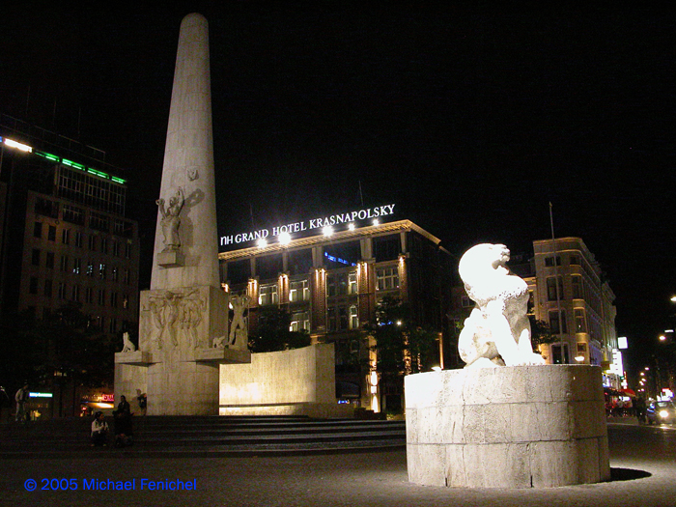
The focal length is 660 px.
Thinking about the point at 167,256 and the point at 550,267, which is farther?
the point at 550,267

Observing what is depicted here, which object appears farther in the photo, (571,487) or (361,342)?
(361,342)

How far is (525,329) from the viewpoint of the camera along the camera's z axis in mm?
10266

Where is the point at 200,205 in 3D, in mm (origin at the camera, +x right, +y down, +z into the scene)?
(-5508, -1933, 26484)

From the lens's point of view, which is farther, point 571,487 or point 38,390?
point 38,390

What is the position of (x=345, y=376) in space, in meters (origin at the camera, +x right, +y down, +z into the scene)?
(0.77, 13.09, 70.62)

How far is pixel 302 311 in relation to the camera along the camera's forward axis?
77.2 m

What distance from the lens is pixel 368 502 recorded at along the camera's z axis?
811 centimetres

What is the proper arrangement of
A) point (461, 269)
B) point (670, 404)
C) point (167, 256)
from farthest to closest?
point (670, 404) → point (167, 256) → point (461, 269)

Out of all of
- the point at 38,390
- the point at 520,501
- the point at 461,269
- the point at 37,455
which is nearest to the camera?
the point at 520,501

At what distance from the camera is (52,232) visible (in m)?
70.6

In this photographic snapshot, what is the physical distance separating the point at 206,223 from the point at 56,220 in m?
51.2

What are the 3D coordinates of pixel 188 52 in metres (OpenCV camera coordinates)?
(-6.31, -8.49, 27.97)

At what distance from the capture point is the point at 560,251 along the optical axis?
78.8m

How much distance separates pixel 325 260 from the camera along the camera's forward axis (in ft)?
253

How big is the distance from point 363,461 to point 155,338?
42.7ft

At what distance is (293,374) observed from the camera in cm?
2741

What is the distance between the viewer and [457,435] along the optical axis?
940 cm

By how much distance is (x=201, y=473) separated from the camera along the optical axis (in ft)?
40.4

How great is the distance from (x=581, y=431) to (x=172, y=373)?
725 inches

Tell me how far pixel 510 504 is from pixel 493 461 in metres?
1.47

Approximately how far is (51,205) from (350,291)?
111 ft

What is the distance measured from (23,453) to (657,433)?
866 inches
